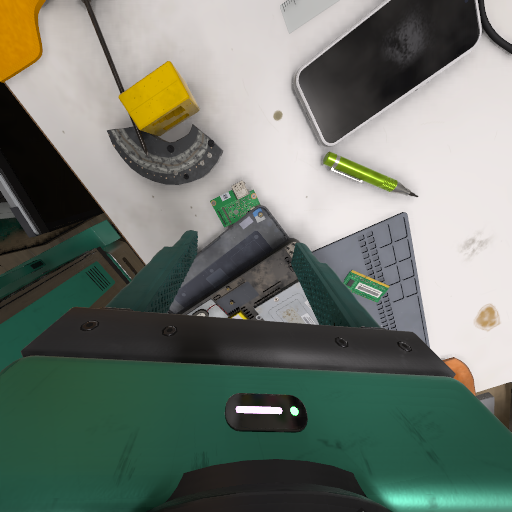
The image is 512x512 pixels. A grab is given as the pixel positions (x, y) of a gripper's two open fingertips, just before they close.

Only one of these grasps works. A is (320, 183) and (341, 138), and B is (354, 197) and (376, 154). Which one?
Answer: B

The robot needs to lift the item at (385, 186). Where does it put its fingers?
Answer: [[361, 195], [380, 161]]

